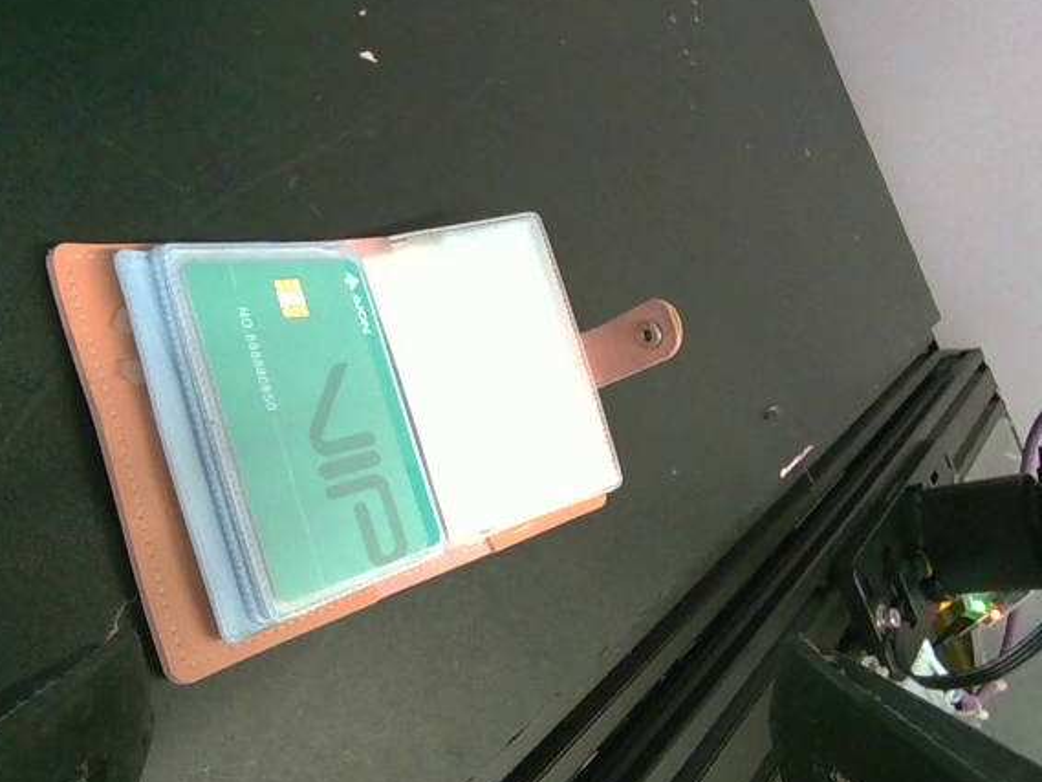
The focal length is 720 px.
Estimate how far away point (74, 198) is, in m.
0.17
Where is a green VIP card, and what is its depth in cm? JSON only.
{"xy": [299, 361], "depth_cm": 18.7}
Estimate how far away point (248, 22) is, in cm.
22.0
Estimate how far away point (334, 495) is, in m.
0.18
